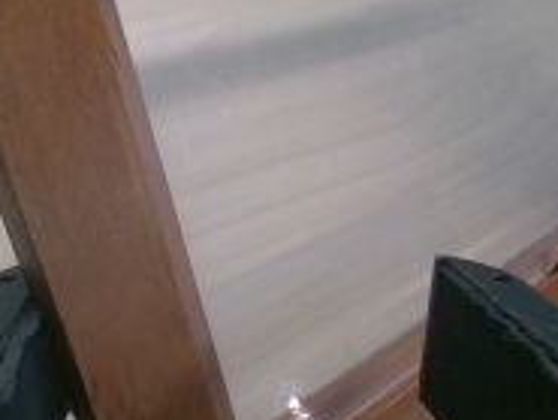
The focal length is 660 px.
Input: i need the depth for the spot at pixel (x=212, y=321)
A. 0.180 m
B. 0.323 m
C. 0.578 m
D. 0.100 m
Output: A.
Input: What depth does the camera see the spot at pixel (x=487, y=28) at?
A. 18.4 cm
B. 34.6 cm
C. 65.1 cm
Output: B.
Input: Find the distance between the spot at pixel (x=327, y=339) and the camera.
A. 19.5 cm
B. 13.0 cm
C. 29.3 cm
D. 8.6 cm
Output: A.
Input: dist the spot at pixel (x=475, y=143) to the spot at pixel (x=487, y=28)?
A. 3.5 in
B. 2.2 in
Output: A.
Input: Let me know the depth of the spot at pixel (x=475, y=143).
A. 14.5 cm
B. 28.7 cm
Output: B.
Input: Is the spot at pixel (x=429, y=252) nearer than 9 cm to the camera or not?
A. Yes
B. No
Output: B.
